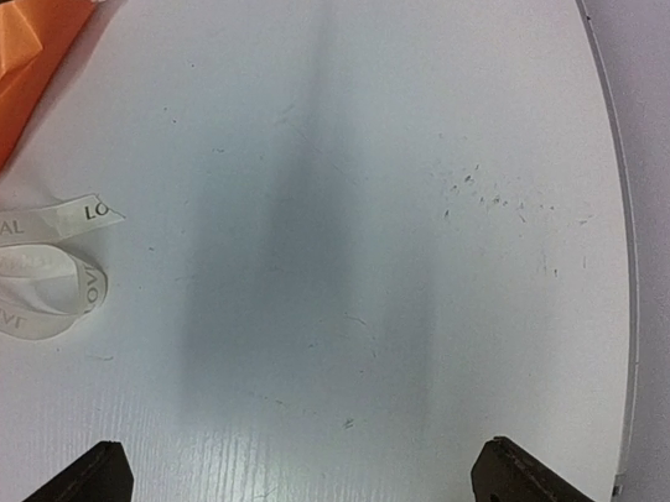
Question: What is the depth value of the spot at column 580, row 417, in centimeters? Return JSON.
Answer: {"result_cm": 26.3}

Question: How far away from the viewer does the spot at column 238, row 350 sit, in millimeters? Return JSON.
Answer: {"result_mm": 242}

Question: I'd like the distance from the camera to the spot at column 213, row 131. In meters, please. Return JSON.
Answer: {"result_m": 0.270}

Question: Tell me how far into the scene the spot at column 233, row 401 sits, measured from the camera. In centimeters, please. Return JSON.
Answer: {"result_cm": 23.5}

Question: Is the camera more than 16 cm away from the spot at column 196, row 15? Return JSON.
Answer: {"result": true}

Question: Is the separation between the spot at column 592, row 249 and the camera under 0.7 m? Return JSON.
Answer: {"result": true}

